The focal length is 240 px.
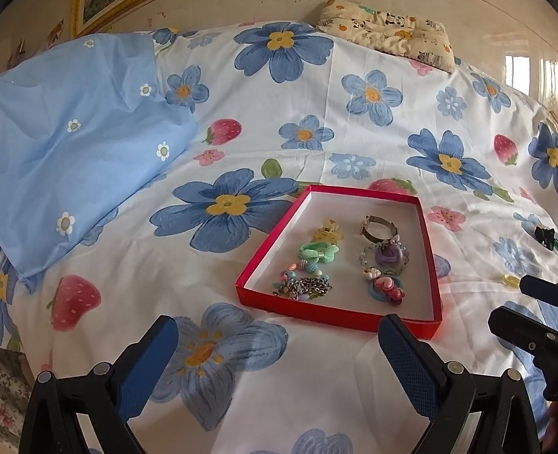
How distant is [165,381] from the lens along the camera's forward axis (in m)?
0.178

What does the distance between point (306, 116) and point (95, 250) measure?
1.981 ft

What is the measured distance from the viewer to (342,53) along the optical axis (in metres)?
0.538

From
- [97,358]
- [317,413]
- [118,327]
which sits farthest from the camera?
[118,327]

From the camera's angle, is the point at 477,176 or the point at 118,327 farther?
the point at 477,176

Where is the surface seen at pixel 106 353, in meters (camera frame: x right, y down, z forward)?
(-0.196, 0.137, 0.196)

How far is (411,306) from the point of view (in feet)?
0.752

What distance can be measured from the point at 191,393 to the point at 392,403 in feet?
0.547

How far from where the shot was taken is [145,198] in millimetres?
480

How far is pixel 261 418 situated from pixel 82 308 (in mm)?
278

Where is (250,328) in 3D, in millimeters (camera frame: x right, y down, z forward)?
(-25, 87, 197)

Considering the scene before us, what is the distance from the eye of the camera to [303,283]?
0.912ft

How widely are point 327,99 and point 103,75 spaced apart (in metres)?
0.699

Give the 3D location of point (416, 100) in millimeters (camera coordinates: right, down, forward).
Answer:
(400, -379, 567)

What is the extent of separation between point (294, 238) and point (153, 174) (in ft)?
1.352

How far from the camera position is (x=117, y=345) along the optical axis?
8.11 inches

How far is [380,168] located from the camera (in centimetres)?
54.6

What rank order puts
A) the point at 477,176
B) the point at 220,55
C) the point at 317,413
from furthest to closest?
the point at 220,55 > the point at 477,176 > the point at 317,413

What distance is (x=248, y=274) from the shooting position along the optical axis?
278 mm

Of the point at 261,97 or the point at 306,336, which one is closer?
the point at 306,336

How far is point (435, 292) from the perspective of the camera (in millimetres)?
215

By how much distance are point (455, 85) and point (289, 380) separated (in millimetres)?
870
